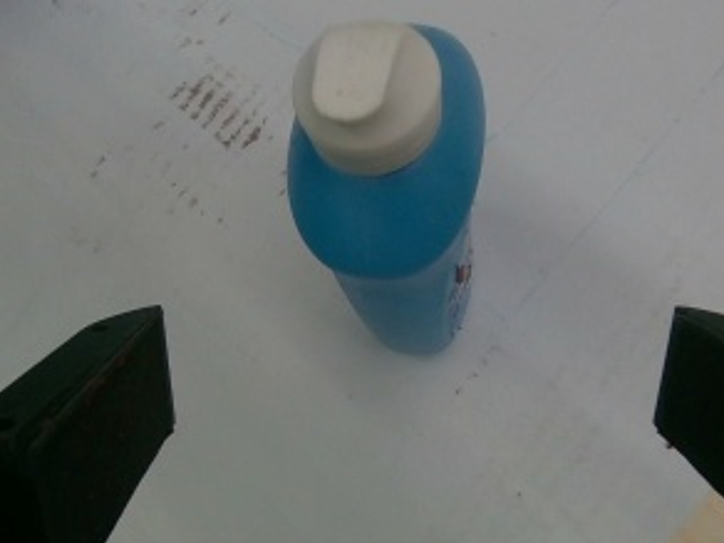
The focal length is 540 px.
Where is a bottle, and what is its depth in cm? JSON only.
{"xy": [390, 130], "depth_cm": 11.0}
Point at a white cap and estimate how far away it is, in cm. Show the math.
Location: (368, 80)
Endpoints: (293, 97), (440, 97)
Size in the image = 440 - 293 = 147 px
Actual size: about 3.1 cm
Distance from the camera = focal length * actual size / size in the image = 540 * 3.1 / 147 = 11.4 cm
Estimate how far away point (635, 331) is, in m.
0.272
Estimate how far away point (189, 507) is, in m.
0.290
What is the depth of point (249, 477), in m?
0.288
